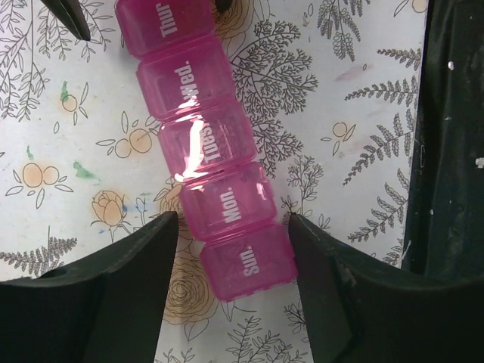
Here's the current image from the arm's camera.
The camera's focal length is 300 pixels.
The pink organiser strip at (206, 136), left or right of the fingertips, and how much? Answer in m. -> Roughly 0.012 m to the left.
Please report the distance between the lens and the pink organiser strip at (206, 136). Answer in m. -> Looks like 0.132 m.
